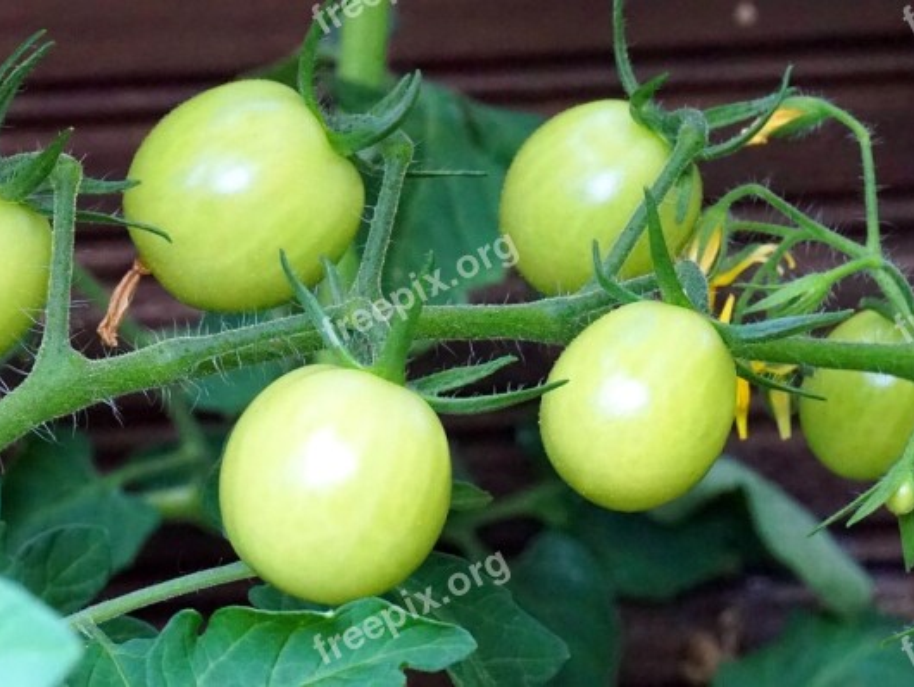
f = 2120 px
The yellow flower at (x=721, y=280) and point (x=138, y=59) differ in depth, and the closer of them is the yellow flower at (x=721, y=280).
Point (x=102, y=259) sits 0.313 m from the camera.
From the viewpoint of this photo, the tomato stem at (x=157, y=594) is 0.214 m away.
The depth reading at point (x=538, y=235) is 0.232 m.
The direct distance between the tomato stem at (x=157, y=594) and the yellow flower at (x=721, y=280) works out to 0.071 m.
